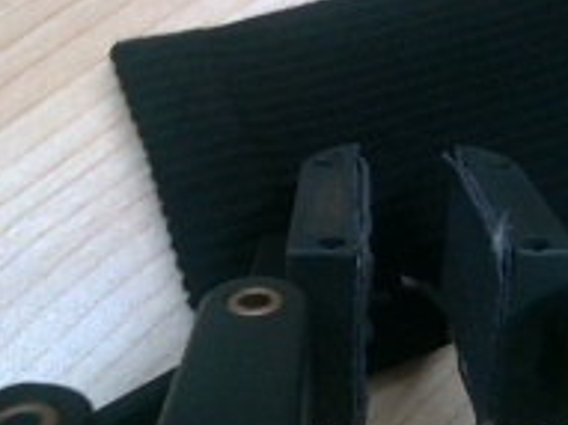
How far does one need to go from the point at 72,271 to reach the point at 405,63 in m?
0.07

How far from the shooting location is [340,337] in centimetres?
7.3

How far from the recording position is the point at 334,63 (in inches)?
5.08

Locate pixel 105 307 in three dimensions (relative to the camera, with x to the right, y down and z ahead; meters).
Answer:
(-0.030, 0.016, 0.115)

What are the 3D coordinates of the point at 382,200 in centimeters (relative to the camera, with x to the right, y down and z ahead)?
(1.6, -0.2, 10.4)

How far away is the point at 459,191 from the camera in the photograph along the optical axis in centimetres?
8.5

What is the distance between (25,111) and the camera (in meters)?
0.13

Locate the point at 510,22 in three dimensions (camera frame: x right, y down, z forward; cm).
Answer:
(4.8, -4.0, 13.1)

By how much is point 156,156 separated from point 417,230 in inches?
2.01

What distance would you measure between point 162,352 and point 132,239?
0.02 metres

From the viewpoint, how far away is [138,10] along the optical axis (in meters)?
0.14

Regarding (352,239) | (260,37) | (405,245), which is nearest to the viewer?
(352,239)

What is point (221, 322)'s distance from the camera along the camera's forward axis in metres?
0.07

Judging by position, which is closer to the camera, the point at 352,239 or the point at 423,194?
the point at 352,239

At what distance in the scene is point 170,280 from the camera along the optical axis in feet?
0.38

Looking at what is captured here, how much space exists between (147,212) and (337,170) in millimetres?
47

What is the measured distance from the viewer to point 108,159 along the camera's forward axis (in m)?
0.13

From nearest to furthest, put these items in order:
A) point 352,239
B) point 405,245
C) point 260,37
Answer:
point 352,239, point 405,245, point 260,37

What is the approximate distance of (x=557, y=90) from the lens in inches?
4.94

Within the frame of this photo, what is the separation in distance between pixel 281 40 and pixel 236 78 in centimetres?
1.3

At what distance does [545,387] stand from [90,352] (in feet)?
0.24

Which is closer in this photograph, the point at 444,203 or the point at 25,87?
the point at 444,203

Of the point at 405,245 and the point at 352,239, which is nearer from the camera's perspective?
the point at 352,239
